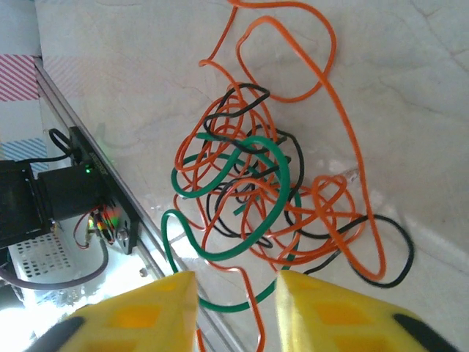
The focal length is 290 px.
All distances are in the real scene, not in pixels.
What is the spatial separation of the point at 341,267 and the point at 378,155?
0.056 metres

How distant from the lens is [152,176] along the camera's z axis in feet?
0.855

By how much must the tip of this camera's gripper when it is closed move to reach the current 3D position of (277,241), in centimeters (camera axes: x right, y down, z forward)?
(2.4, 0.0, 6.6)

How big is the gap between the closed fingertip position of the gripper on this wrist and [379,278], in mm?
60

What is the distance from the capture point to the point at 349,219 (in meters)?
0.124

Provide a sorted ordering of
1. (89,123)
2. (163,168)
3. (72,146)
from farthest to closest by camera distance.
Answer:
(72,146), (89,123), (163,168)

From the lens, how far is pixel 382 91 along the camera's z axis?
4.09 inches

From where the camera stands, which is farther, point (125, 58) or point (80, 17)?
point (80, 17)

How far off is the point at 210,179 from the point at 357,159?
102 mm

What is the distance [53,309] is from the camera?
0.572 metres

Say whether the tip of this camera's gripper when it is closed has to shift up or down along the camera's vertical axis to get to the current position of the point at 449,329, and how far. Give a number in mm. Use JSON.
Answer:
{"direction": "down", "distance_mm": 21}

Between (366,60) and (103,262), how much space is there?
371 mm

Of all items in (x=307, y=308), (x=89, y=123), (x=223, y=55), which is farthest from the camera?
(x=89, y=123)

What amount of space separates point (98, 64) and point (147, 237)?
18.7 cm

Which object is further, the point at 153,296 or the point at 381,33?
the point at 381,33

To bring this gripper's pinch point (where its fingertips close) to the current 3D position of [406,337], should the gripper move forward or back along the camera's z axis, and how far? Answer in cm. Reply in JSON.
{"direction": "back", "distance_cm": 3.7}

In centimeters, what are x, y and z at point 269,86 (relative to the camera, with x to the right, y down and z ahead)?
(1.9, -4.4, 14.1)

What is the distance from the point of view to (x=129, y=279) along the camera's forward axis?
390 mm

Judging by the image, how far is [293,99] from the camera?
132 millimetres

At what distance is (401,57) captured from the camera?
9.7 cm

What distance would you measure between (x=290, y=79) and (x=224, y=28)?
0.052 metres

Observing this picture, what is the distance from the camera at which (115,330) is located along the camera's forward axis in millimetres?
60

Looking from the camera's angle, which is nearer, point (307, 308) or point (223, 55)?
point (307, 308)

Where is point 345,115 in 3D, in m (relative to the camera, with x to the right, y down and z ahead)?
(0.045, -0.024, 0.113)

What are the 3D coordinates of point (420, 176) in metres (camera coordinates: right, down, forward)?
(0.067, 0.000, 0.101)

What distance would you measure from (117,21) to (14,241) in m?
0.234

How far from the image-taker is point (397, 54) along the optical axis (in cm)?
9.7
